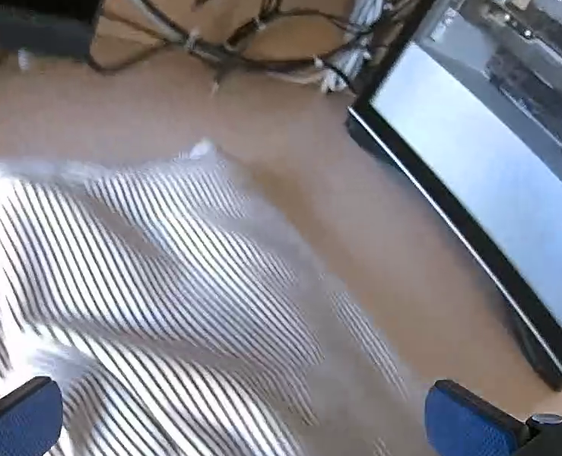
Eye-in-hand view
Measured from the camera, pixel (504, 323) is 457 mm away.
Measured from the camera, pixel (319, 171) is 485 mm away.
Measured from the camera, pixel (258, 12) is 506 mm away.
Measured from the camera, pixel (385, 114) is 565 mm away.
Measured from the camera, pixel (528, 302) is 438 mm away.
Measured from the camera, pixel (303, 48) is 566 mm away.
